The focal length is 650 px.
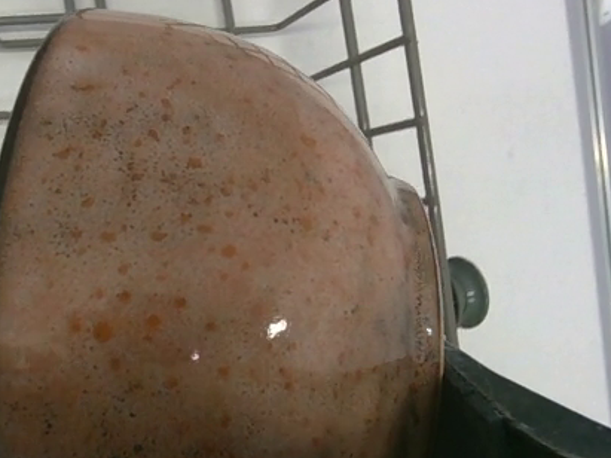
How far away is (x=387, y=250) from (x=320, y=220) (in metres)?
0.014

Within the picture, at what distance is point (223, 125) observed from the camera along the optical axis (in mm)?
92

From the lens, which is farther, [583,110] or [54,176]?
[583,110]

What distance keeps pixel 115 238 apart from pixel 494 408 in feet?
0.183

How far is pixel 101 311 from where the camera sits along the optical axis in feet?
0.255

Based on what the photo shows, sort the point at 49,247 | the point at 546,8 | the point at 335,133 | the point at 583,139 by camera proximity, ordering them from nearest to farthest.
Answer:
1. the point at 49,247
2. the point at 335,133
3. the point at 546,8
4. the point at 583,139

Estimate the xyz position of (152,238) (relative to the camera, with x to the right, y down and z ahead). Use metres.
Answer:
(-0.020, 0.001, 0.082)

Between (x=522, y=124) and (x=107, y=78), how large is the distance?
35.2 cm

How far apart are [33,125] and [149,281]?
2.6cm

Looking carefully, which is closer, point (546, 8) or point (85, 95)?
point (85, 95)

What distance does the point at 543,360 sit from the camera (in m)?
0.411

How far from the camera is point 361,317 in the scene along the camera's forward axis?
0.094 metres

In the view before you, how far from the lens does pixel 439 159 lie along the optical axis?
14.40 inches

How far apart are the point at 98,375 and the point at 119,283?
11 millimetres

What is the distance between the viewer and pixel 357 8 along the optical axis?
337 millimetres

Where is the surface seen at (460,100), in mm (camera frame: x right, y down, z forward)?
(87, -73, 374)

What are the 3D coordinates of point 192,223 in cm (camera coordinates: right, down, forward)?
(-1.5, -0.1, 8.4)

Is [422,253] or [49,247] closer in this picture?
[49,247]

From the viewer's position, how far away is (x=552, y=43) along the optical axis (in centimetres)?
41.3

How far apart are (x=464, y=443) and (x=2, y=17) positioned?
0.800ft

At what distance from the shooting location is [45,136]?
82 mm

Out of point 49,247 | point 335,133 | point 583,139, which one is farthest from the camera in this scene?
point 583,139

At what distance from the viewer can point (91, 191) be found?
81 millimetres
